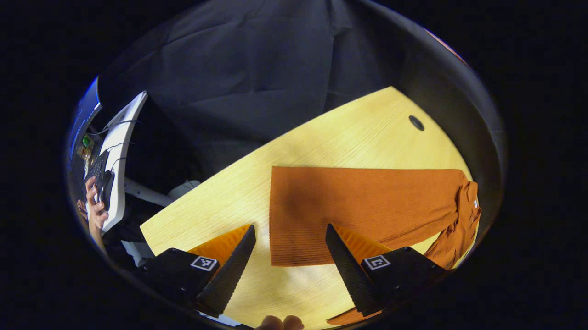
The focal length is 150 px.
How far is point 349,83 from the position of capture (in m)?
0.40

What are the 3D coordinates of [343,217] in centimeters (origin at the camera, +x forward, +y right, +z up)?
(14.9, 5.8, -6.2)

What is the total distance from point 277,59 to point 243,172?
0.38m

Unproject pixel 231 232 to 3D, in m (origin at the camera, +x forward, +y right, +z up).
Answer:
(0.117, -0.057, -0.069)

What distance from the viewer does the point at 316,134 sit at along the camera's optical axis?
0.19 metres

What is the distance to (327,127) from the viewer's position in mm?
194

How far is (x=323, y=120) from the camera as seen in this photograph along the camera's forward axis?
0.20m

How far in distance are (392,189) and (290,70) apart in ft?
1.42

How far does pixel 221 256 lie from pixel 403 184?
23.5 cm

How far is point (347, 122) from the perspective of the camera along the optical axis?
202 millimetres

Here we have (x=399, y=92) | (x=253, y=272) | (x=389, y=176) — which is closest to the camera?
(x=253, y=272)

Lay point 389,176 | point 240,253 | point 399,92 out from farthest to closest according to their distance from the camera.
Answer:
1. point 399,92
2. point 389,176
3. point 240,253

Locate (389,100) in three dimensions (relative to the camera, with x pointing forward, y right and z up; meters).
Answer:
(0.267, 0.239, 0.190)

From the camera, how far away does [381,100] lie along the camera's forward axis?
260 mm

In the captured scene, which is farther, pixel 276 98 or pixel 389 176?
pixel 276 98

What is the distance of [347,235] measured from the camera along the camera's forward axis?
0.11 meters

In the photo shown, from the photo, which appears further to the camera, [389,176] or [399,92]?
[399,92]

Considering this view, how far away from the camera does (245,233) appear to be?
0.12m

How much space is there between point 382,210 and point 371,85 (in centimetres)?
46.3

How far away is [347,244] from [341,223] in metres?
0.05

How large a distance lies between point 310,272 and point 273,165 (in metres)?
0.15

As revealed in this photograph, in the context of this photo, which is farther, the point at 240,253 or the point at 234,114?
the point at 234,114

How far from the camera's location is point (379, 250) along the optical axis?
0.265 feet
